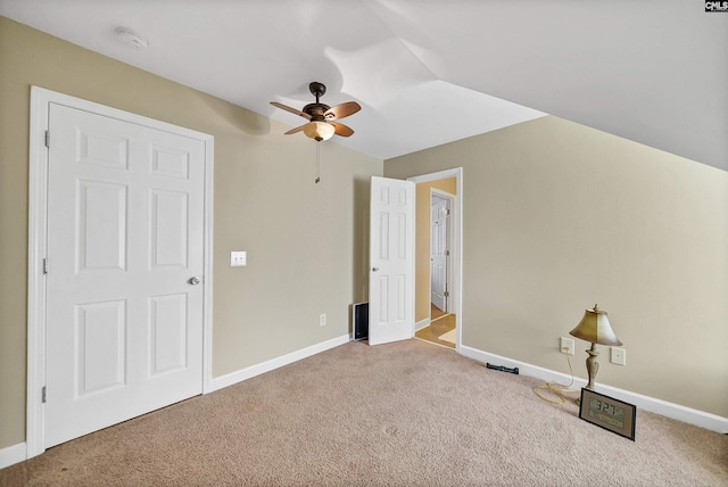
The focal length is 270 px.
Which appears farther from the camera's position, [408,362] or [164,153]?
[408,362]

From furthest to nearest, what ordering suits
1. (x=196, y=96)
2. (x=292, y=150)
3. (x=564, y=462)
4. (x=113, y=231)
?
1. (x=292, y=150)
2. (x=196, y=96)
3. (x=113, y=231)
4. (x=564, y=462)

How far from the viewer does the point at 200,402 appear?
2.06 m

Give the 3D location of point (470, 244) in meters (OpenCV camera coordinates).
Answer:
(1.18, 0.01, 2.97)

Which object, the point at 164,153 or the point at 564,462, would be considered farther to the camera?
the point at 164,153

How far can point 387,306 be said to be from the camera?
3.42 m

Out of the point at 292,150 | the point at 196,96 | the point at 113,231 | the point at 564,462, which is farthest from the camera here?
the point at 292,150

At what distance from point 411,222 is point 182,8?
2.88 m

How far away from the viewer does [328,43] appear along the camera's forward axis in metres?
1.63

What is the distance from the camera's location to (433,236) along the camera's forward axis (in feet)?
17.9

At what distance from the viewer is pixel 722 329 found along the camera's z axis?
1.76m

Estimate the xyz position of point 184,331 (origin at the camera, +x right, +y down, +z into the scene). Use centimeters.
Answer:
(-140, 69, 208)

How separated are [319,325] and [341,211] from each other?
1.39 metres

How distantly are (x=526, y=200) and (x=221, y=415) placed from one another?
314 cm

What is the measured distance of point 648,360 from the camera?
1.99 metres

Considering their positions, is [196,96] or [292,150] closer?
[196,96]

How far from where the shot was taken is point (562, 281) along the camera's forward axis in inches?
93.3

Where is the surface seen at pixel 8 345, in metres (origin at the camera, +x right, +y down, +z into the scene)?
(-1.94, 0.55, 1.46)

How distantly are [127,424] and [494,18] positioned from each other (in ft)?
10.1

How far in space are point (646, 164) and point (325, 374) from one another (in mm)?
3113

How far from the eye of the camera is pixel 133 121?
1.84 metres

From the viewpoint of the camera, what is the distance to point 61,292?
5.28 feet

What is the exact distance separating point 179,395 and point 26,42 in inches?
94.8
